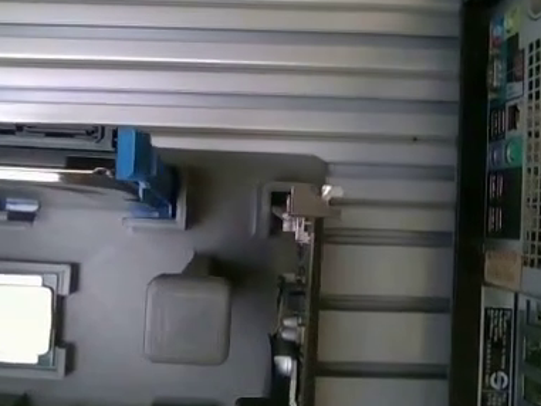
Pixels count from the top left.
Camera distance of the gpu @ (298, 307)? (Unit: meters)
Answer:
Approx. 0.259m.
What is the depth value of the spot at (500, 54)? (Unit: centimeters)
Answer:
Approx. 31.7cm.
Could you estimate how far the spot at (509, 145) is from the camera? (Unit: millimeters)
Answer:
Approx. 308mm.
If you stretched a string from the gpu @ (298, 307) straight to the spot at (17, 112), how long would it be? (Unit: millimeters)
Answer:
Approx. 207mm.
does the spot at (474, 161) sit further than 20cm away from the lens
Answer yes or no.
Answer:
Yes.
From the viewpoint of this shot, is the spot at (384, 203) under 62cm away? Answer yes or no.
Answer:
Yes.
